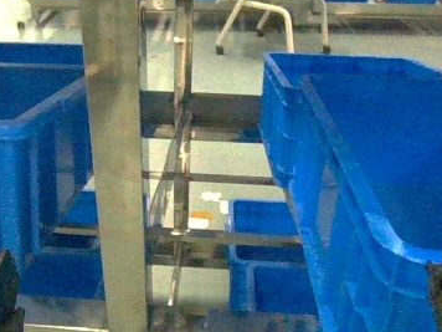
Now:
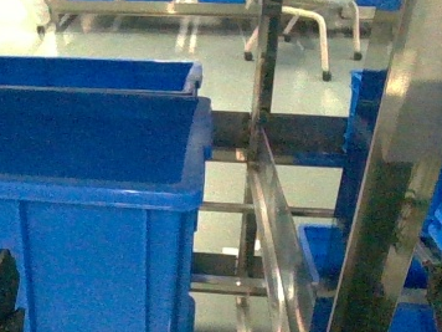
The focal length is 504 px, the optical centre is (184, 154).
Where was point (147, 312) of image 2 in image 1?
out of view
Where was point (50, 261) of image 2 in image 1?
out of view
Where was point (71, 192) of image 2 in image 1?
out of view
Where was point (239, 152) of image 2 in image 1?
[169, 128]
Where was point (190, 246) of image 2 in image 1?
[30, 174]
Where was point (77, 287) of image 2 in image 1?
out of view
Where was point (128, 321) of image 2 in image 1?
out of view
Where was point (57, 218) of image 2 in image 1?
out of view
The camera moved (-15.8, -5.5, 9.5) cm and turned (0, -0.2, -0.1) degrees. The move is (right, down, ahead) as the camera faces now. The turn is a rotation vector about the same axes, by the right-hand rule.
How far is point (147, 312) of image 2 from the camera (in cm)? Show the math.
Same point in image 1: out of view, so can't triangulate
Estimated depth ≈ 41.1 cm
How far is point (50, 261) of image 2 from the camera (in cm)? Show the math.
Same point in image 1: out of view, so can't triangulate
Estimated depth ≈ 40.1 cm
